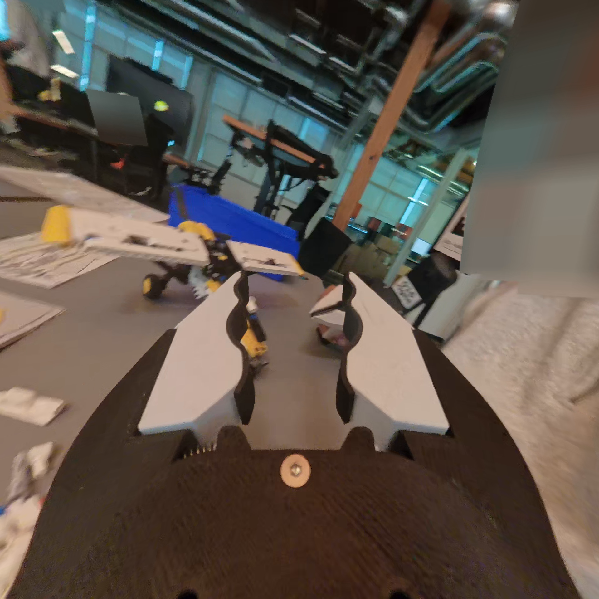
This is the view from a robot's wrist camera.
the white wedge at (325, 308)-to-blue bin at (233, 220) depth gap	260 mm
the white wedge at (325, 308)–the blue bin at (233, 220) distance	353 mm
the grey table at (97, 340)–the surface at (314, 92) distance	5923 mm
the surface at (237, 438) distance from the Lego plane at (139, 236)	242 mm
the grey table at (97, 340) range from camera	228 mm
